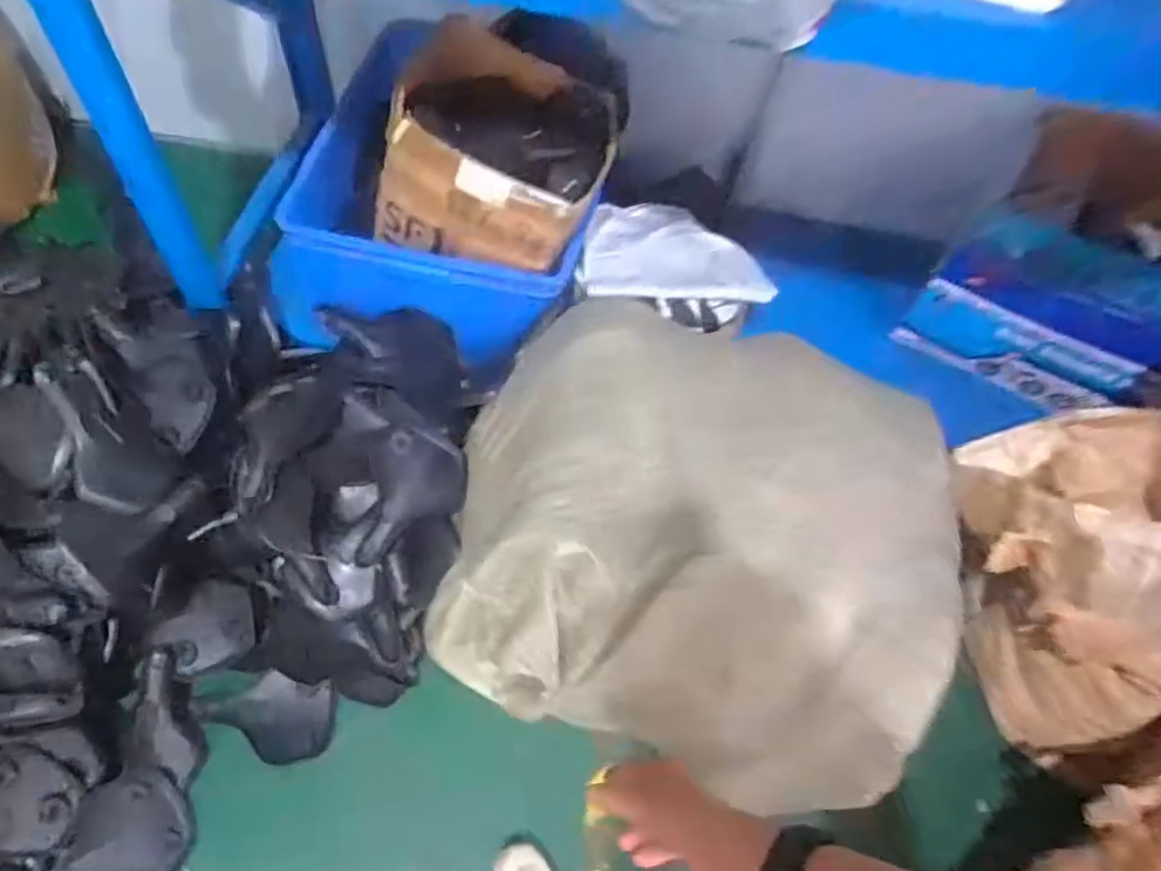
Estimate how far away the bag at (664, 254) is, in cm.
130.5
